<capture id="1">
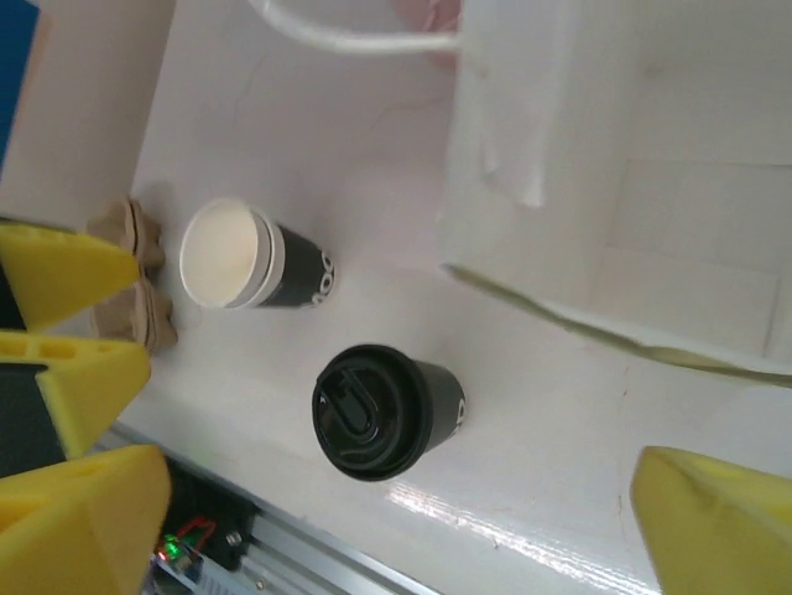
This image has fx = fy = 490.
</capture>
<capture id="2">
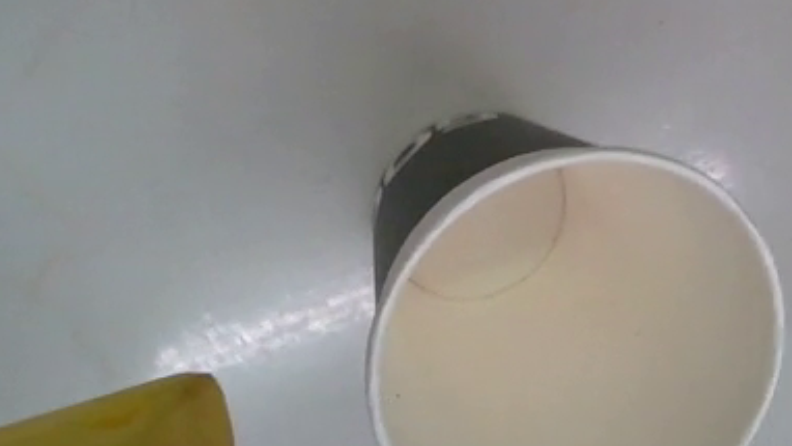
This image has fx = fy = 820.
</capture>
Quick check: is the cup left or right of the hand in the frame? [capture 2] right
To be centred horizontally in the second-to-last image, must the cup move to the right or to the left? right
